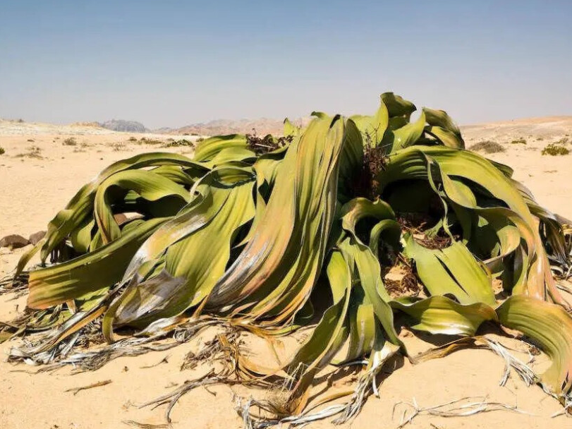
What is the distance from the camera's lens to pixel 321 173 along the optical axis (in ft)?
7.53

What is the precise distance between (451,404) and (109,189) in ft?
6.91

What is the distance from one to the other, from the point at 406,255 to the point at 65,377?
6.06 ft

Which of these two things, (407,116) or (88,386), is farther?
(407,116)

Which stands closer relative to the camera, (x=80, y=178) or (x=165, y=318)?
(x=165, y=318)

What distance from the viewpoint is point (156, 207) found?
2887 millimetres

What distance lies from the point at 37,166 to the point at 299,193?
1007cm

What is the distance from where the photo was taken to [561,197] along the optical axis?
6.12m

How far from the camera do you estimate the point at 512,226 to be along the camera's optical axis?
7.94ft

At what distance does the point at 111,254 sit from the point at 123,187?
50 centimetres

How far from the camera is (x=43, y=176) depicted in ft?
28.6

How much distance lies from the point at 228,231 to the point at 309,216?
17.5 inches

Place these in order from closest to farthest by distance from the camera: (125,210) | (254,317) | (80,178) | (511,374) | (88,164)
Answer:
(511,374)
(254,317)
(125,210)
(80,178)
(88,164)

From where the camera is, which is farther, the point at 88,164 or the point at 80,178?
the point at 88,164

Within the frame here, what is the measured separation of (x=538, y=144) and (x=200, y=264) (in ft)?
62.7

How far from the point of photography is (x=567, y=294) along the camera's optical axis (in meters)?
2.64

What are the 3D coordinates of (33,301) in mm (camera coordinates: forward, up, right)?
(2262, -427, -1234)

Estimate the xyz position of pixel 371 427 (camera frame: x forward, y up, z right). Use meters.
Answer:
(1.61, -0.76, 0.30)

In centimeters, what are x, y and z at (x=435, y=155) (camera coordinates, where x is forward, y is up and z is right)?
(284, 36, 93)

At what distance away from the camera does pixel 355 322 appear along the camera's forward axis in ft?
6.40

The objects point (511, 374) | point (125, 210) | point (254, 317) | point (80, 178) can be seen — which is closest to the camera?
point (511, 374)

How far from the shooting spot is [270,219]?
2238 millimetres

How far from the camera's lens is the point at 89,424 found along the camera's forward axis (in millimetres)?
1682
